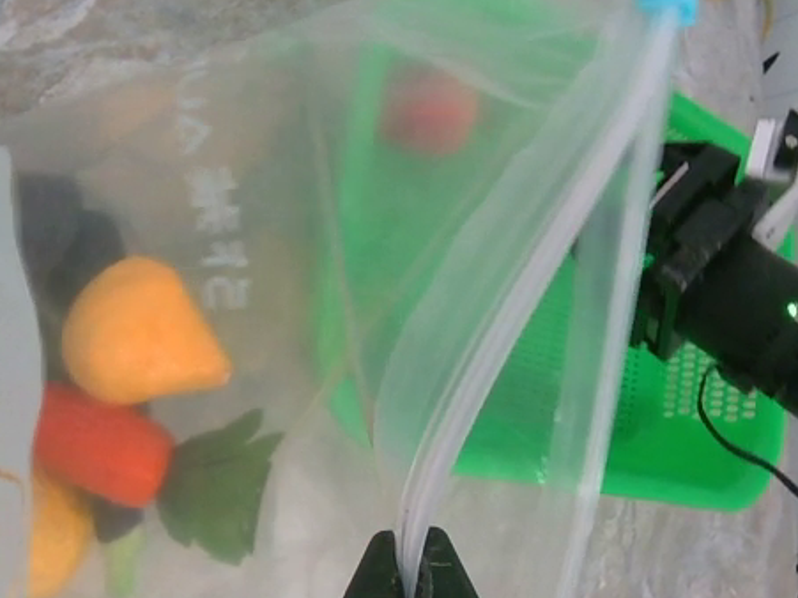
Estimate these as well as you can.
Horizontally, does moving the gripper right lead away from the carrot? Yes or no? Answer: Yes.
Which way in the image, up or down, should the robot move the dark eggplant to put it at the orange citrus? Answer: Down.
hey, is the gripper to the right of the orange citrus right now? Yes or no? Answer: Yes.
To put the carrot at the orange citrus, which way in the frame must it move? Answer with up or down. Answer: Up.
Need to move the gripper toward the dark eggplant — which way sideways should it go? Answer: Left.
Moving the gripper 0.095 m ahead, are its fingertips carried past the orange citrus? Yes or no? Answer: No.
